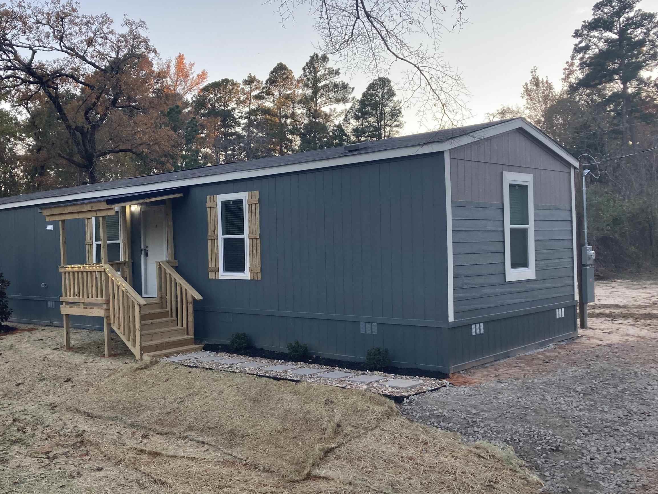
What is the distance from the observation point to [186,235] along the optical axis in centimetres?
991

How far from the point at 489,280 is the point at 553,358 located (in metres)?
1.38

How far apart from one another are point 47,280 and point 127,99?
47.0ft

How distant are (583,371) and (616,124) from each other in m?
23.7

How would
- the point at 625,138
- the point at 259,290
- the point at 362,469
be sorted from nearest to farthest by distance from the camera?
the point at 362,469
the point at 259,290
the point at 625,138

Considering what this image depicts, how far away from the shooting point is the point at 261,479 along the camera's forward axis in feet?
14.7

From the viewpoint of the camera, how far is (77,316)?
11862mm

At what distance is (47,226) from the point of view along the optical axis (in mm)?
12138

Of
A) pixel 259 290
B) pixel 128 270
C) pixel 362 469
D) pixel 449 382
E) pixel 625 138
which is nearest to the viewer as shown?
pixel 362 469

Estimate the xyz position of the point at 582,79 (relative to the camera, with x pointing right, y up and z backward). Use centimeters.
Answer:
(1169, 776, -2818)

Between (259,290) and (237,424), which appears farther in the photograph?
(259,290)

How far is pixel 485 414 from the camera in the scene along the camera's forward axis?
5554 millimetres

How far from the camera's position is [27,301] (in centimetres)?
1282

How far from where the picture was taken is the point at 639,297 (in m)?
15.0

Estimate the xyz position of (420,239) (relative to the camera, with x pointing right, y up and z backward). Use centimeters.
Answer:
(111, 9, -731)

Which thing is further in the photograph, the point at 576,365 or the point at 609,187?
the point at 609,187

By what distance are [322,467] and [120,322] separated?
17.3 feet

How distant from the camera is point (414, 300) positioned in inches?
290

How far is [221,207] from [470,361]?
4468 millimetres

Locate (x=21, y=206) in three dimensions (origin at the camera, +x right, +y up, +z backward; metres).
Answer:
(-6.86, 0.90, -12.74)

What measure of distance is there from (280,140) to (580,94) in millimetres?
14503

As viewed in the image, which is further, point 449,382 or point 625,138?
point 625,138

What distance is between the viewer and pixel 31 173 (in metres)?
25.7
